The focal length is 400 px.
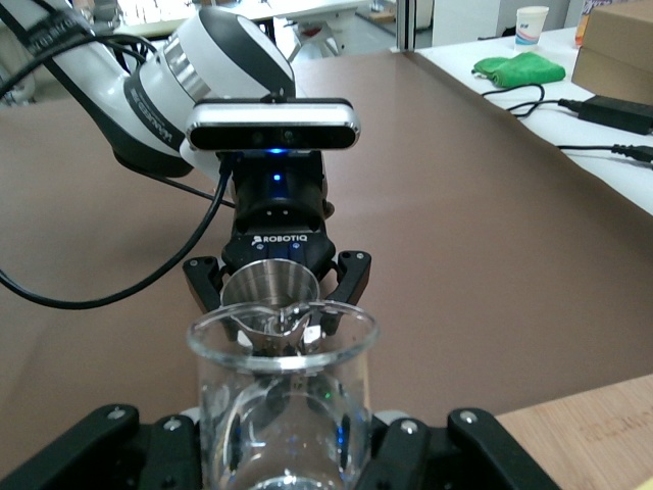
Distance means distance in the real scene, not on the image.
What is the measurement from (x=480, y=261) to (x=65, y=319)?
432 millimetres

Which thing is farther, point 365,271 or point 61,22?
point 61,22

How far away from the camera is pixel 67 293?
17.04 inches

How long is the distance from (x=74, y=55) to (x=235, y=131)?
0.20 meters

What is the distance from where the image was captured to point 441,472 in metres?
0.10

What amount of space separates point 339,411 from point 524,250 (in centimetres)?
36.9

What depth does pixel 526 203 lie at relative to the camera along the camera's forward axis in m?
0.48

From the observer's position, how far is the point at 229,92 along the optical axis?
0.28 m

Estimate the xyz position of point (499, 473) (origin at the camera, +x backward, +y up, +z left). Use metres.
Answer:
(-0.087, -0.050, -0.038)

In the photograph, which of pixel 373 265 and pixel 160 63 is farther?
pixel 373 265

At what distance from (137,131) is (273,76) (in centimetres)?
12.3

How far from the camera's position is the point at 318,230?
0.776 ft

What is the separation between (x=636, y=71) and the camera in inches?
25.65

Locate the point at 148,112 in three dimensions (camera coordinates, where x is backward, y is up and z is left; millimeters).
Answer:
(-308, 105, 142)

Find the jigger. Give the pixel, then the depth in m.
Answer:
(270,291), 0.200 m

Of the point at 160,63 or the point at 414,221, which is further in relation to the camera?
the point at 414,221

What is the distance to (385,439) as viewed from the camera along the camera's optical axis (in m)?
0.10

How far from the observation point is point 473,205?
491 mm
